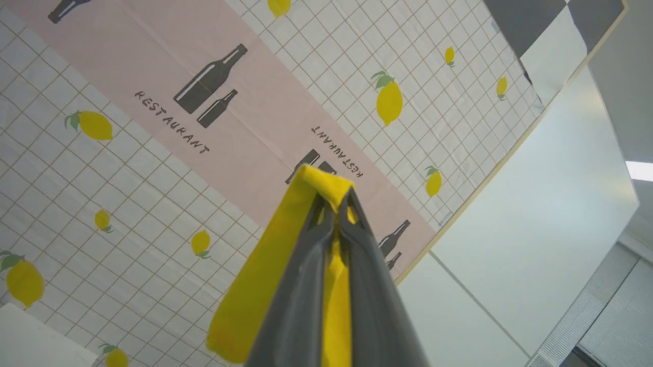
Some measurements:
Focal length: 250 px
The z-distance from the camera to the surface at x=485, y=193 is 91.0 cm.
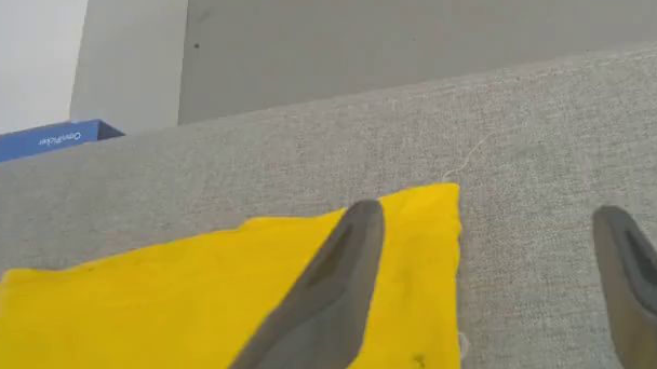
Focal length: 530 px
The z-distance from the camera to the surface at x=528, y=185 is 18.1 cm.
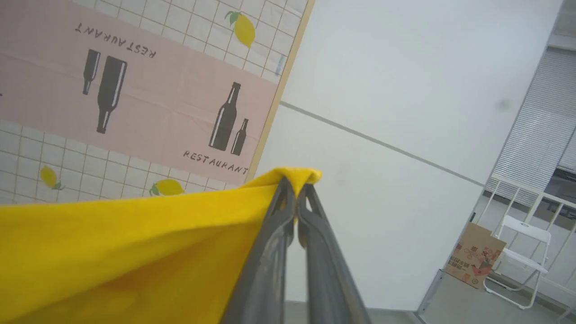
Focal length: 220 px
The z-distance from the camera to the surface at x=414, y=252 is 109.9 cm.
